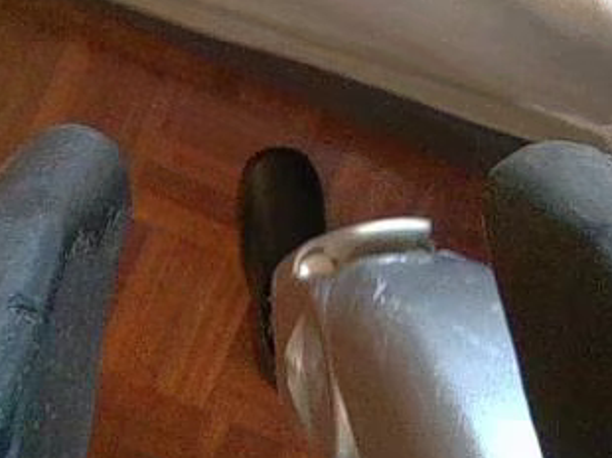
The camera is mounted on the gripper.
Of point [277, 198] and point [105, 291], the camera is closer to point [105, 291].
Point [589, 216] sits 3.3 inches from the camera.
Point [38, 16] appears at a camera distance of 25.4 inches.
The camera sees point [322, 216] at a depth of 26.7 inches.
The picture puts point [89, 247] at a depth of 3.1 inches.
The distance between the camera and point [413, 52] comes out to 13.3 inches.
